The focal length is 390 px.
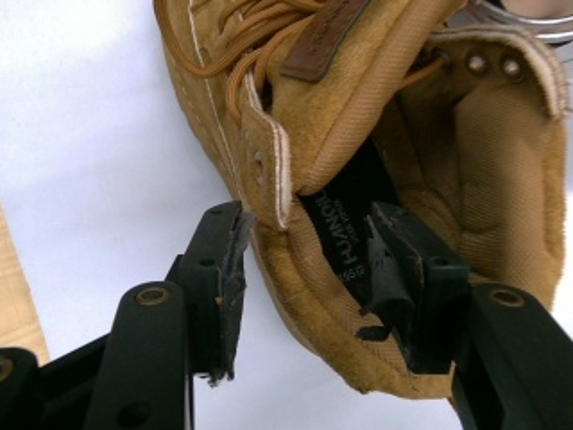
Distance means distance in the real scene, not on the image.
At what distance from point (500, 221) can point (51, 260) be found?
0.789 feet

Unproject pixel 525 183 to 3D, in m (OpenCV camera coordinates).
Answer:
(0.071, -0.009, 0.118)

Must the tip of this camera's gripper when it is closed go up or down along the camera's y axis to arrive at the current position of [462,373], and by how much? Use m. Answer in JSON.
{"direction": "down", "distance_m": 0.022}

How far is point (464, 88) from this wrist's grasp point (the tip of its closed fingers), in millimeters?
83

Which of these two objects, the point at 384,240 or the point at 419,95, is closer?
the point at 384,240

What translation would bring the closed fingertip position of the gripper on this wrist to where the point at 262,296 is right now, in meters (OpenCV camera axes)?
(-0.021, 0.044, 0.131)

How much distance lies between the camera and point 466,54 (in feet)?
0.430

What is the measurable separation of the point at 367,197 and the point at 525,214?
0.304 feet

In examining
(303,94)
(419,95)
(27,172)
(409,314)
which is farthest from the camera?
(27,172)

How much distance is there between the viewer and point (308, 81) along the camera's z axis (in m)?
0.104

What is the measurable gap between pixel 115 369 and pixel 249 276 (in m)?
0.192

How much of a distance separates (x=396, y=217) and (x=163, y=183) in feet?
0.593

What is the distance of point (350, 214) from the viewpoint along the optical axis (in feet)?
0.673

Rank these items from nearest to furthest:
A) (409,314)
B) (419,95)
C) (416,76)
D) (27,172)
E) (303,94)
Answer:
1. (409,314)
2. (303,94)
3. (416,76)
4. (419,95)
5. (27,172)

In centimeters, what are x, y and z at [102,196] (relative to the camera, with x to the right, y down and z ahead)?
(-11.5, -1.2, 23.9)

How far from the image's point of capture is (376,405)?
0.823 ft

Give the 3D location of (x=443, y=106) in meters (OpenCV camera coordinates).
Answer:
(0.062, -0.043, 0.156)

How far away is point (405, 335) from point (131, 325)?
0.054 meters

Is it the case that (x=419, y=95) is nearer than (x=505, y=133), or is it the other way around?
(x=505, y=133)

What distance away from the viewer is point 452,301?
0.249 ft

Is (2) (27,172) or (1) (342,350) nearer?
(1) (342,350)

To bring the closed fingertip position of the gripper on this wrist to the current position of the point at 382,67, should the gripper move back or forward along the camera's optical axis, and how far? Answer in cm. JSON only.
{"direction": "back", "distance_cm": 2.0}

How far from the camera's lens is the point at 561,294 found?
0.270m

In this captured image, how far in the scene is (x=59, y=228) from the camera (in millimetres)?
235

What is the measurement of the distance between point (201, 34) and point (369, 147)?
10.2cm

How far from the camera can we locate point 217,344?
0.075 metres

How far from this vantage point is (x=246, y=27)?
158 millimetres
